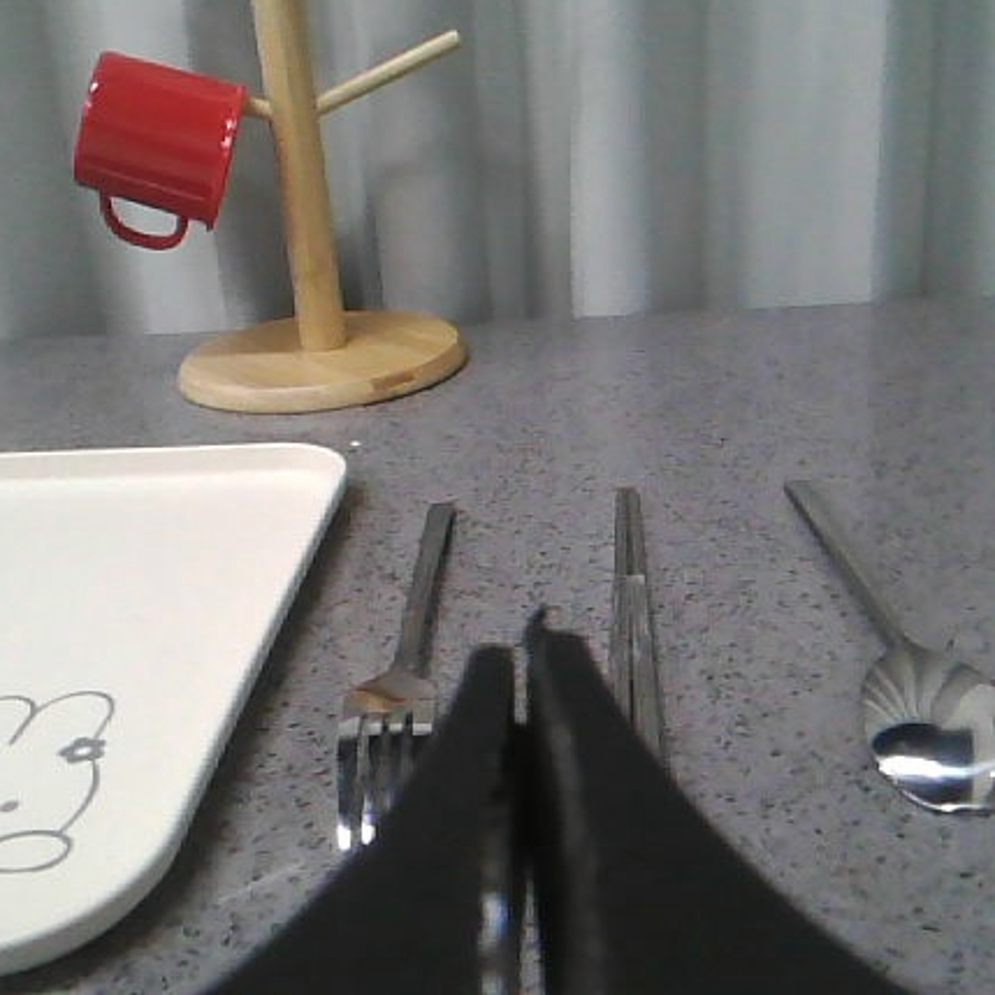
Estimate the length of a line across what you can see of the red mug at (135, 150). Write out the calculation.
Physical size ≈ 6.5 cm
Endpoints: (80, 137), (226, 173)
Apparent size = √((226 − 80)² + (173 − 137)²) = 150 px
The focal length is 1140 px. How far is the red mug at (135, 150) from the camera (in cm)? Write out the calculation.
Distance = focal length × physical size / apparent size = 1140 × 6.5 / 150 = 49.4 cm
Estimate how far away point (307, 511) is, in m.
0.43
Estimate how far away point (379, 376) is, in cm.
55.3
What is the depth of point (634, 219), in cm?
65.5
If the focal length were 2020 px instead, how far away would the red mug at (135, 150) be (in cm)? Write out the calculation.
Distance = focal length × physical size / apparent size = 2020 × 6.5 / 150 = 87.5 cm
